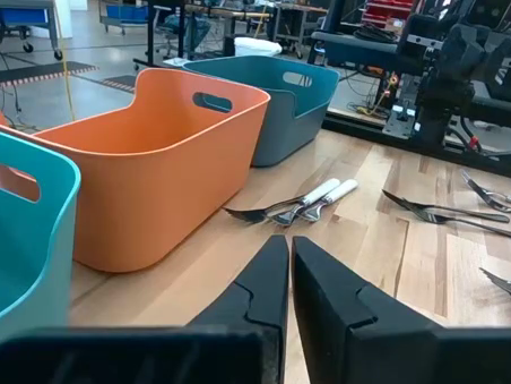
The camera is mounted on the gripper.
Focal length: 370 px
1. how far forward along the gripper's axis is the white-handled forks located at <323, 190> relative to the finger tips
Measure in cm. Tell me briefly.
35.3 cm.
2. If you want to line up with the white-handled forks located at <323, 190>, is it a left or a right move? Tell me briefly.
Right!
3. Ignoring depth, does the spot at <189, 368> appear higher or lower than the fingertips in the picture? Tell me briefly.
In the picture, the spot at <189, 368> appears lower than the fingertips.
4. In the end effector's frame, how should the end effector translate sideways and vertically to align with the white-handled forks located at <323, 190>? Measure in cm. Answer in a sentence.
Move the gripper 7.7 cm to the right and 11.3 cm down.
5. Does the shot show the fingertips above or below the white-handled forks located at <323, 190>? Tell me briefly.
The fingertips appear below the white-handled forks located at <323, 190> in the shot.
